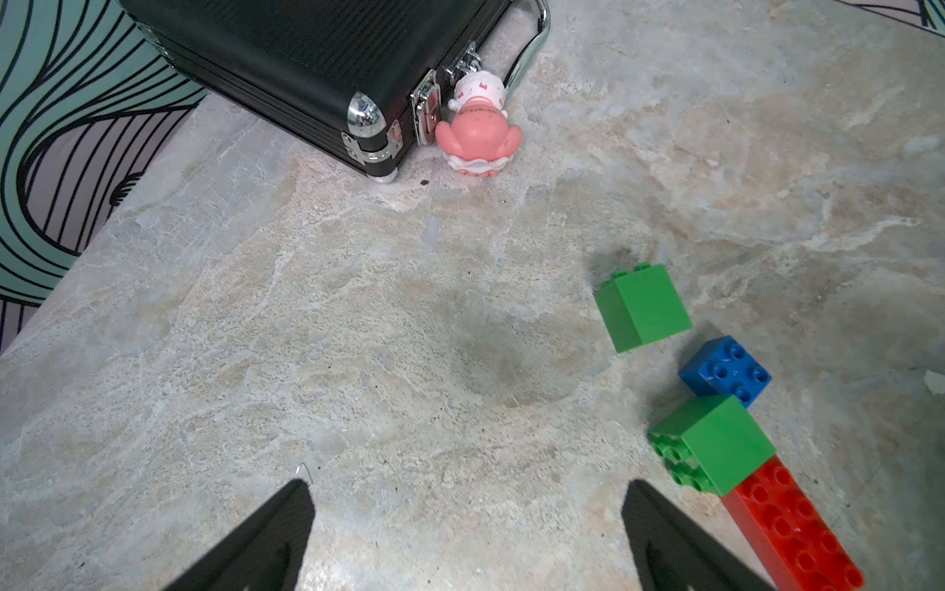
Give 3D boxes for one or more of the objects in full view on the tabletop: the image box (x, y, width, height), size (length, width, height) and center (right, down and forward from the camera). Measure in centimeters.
- green toy block: [650, 395, 126, 101], [4.7, 3.9, 2.9], [12.7, 7.7, 18.6] cm
- green toy block: [595, 263, 98, 90], [4.1, 3.7, 3.0], [10.0, 0.9, 20.6] cm
- blue toy block: [678, 336, 94, 72], [3.5, 3.4, 2.2], [15.0, 4.5, 20.1] cm
- pink toy figurine: [435, 71, 88, 106], [6.5, 5.4, 3.8], [0.2, -10.7, 23.5] cm

